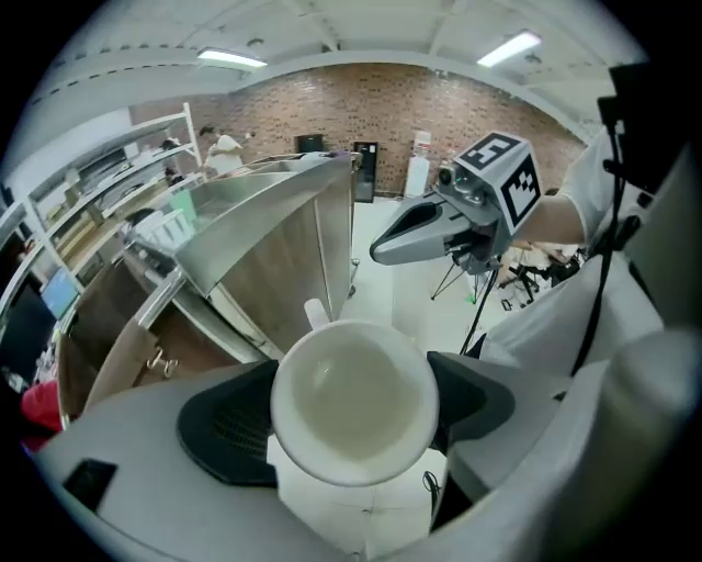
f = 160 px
Say the depth of the white cup located at x=353, y=397. Give it in inches.

3.4 inches.

which is deeper pixel x=332, y=383 or pixel x=388, y=204

Pixel x=388, y=204.

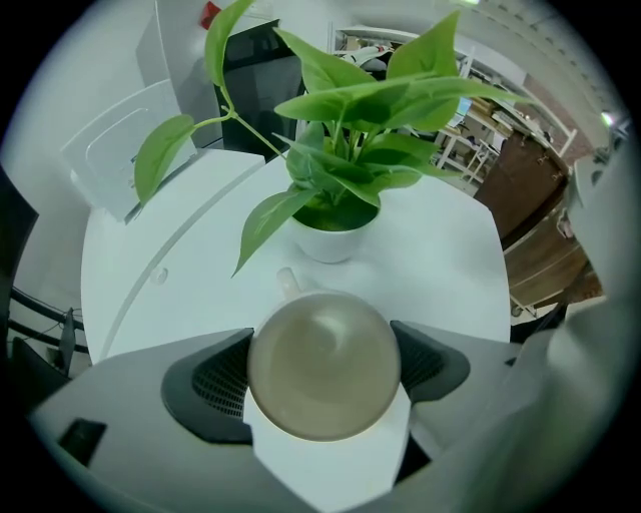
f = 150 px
Say the depth of pixel x=381, y=276. Give it in inches.

7.2 inches.

which is deeper pixel x=368, y=261 or pixel x=260, y=313

Pixel x=368, y=261.

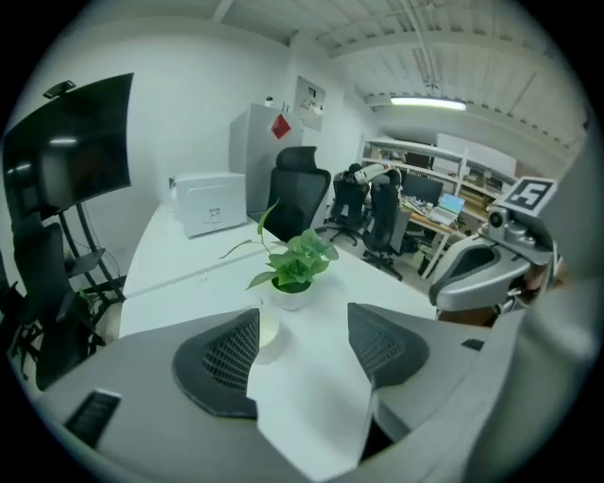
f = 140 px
Say the depth of the plant pot located at x=291, y=294. Give it in inches.

11.0 inches.

which is deeper the cup located at x=268, y=330 or pixel x=307, y=115

Pixel x=307, y=115.

